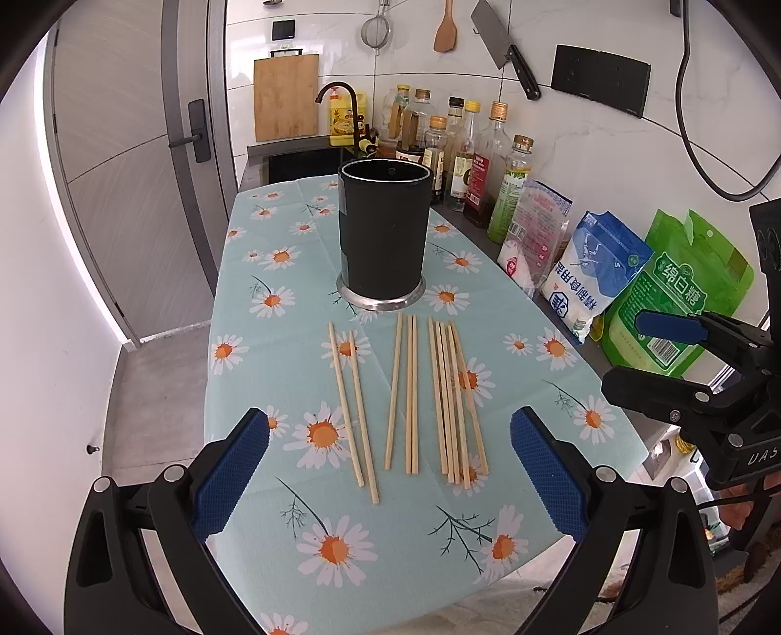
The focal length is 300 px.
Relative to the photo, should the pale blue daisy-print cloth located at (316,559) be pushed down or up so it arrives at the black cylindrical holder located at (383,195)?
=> up
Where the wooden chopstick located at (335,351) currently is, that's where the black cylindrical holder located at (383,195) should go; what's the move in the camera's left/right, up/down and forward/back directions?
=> 0.054 metres left; 0.157 metres down; 0.045 metres forward
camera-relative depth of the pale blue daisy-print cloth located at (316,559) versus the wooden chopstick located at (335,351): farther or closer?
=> closer
